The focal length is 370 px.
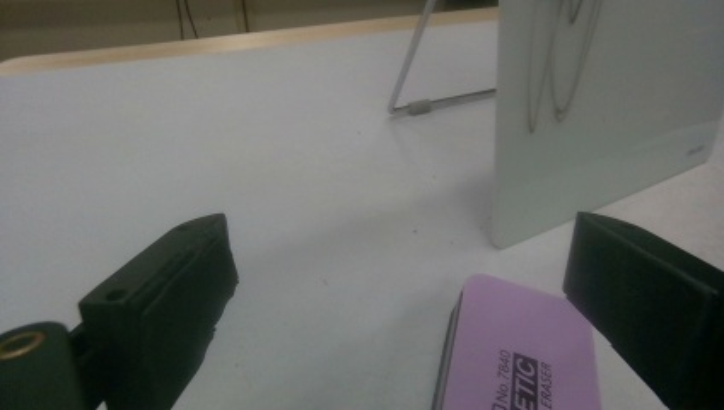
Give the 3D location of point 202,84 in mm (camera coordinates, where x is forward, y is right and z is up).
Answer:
(320, -139, 105)

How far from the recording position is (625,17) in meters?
0.187

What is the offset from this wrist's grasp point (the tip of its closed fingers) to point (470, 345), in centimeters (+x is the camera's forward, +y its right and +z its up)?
(2.3, 3.0, -4.5)

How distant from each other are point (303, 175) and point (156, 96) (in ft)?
0.521

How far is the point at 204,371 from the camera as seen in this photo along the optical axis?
15.0cm

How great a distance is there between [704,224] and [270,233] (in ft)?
0.874

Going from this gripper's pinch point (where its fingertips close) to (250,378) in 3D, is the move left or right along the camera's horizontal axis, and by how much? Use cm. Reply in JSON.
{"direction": "left", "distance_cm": 5.5}

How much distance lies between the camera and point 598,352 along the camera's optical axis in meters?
0.166

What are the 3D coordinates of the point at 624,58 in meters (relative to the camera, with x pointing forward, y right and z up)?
(0.197, 0.140, 0.078)

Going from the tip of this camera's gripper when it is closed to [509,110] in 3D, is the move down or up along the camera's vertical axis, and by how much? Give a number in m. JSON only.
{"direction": "up", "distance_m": 0.052}

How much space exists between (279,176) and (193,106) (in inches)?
4.51

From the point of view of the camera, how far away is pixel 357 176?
0.245 meters

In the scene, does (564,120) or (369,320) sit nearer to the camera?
(369,320)

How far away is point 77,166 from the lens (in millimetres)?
237

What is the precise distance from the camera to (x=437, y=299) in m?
0.181

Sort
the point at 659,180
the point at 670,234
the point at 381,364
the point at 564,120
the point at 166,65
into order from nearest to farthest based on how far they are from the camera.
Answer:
the point at 381,364
the point at 564,120
the point at 670,234
the point at 659,180
the point at 166,65

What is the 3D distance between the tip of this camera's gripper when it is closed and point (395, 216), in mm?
108

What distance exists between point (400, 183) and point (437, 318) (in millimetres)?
97

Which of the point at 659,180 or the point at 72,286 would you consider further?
the point at 659,180

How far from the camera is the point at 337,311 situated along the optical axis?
0.173 metres

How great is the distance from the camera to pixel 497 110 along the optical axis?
0.171 metres

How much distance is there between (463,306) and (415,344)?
0.031 metres

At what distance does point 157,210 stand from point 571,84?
234mm

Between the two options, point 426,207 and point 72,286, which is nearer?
point 72,286

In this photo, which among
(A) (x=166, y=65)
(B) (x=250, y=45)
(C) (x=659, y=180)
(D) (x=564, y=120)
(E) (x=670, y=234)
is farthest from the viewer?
(B) (x=250, y=45)

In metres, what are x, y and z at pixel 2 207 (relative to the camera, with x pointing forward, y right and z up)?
(0.208, -0.204, -0.001)

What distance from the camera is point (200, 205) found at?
0.716 feet
